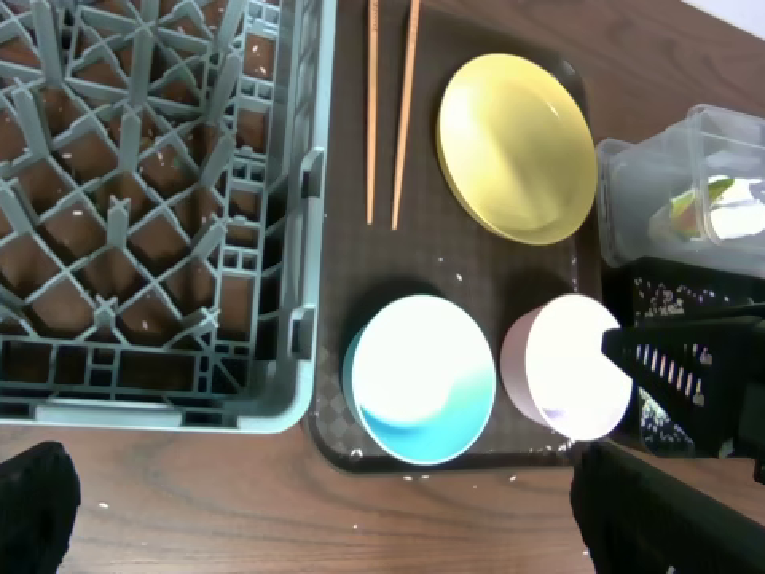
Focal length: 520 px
1. Give your best guess for how wide the light-blue bowl is. [mm]
116 mm
2. Farther one, the light-blue bowl or the yellow plate?
The yellow plate
3. Please tell me the depth of the black tray near (x=439, y=257) as seen from the camera. [mm]
445 mm
